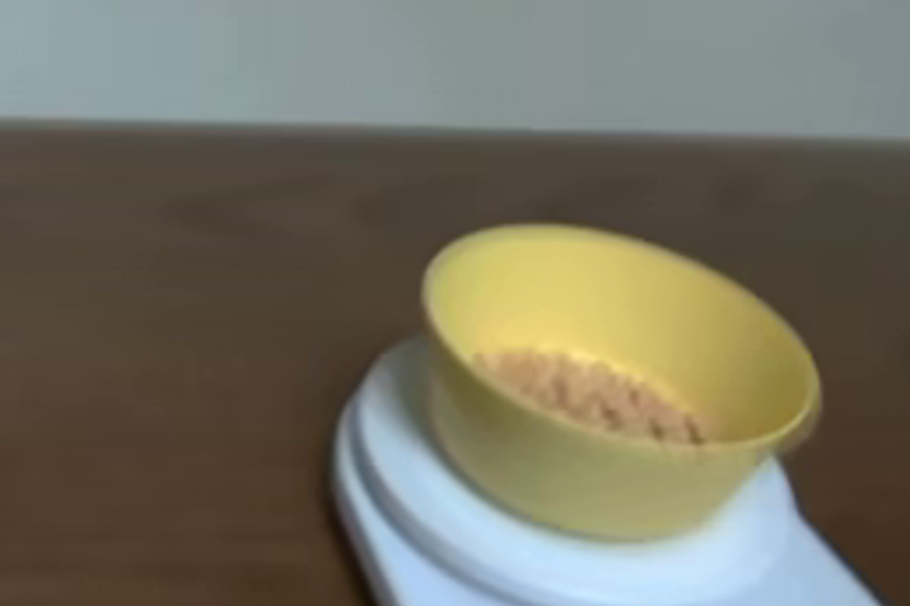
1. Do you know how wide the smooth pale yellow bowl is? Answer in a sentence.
I'd estimate 114mm.
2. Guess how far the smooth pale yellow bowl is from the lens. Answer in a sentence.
The camera is 391mm from the smooth pale yellow bowl.
